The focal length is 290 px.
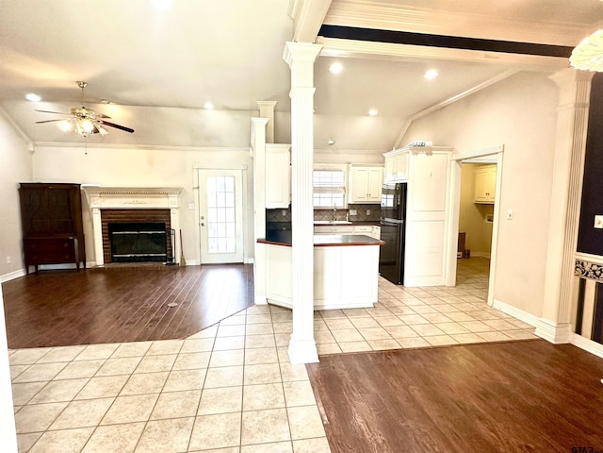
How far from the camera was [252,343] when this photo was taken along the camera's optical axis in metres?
2.95

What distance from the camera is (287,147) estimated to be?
4000 millimetres

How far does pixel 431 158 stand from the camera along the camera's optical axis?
4613mm

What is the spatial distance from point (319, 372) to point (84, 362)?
82.8 inches

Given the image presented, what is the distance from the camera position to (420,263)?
478 centimetres

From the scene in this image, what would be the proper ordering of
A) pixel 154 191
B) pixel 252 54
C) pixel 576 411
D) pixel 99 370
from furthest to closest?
pixel 154 191 → pixel 252 54 → pixel 99 370 → pixel 576 411

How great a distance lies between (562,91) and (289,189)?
3179 millimetres

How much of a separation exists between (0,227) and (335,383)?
20.2ft

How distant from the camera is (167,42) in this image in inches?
116

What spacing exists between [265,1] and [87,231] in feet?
19.4

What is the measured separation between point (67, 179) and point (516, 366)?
775 cm

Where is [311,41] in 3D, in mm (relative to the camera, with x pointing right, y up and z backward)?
(79, 1465, -2334)

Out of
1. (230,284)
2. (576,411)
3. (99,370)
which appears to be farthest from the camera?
(230,284)

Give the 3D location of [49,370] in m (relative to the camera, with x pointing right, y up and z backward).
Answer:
(-2.16, -1.23, -2.51)

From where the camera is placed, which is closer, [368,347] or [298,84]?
[298,84]

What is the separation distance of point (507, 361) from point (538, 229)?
62.1 inches

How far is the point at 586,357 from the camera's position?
8.89 ft

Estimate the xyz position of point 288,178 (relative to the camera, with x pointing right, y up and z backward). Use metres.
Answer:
(-0.18, 0.67, -4.14)

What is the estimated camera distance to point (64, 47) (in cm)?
307

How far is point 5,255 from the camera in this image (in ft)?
16.8

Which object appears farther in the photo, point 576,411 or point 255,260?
point 255,260

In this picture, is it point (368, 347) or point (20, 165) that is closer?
point (368, 347)

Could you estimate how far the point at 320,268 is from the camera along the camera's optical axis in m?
3.81
